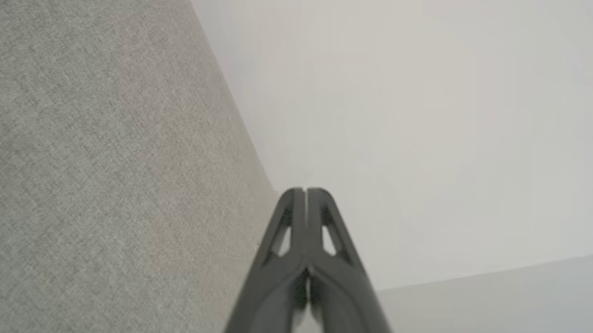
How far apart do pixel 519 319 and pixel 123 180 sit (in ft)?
2.917

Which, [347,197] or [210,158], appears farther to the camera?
[347,197]

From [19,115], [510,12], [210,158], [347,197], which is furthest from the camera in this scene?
[347,197]

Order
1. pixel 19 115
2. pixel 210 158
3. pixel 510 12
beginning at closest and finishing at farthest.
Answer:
pixel 19 115, pixel 210 158, pixel 510 12

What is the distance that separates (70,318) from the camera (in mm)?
193

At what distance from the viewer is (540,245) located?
0.737 m

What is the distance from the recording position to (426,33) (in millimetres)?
553

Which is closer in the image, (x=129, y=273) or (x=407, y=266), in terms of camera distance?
(x=129, y=273)

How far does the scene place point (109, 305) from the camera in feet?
0.704

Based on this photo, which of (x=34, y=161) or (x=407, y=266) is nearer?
(x=34, y=161)

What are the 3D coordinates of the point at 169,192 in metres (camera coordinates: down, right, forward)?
(0.017, -0.082, 0.278)

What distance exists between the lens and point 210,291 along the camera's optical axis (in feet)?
0.996

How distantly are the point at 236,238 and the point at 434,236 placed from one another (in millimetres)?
511

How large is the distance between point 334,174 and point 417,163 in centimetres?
13.9

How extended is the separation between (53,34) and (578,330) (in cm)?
104.0

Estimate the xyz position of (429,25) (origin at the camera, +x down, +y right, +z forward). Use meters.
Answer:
(-0.191, 0.181, 0.545)

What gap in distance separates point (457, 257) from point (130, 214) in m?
0.689

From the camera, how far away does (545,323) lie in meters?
0.855

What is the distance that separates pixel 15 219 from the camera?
6.98 inches

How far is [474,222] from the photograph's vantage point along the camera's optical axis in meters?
0.731

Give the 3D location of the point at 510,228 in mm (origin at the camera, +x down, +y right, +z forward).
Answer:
(109, 376, 726)

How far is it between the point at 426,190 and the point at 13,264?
63.0 cm

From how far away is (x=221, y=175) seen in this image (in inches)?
14.14
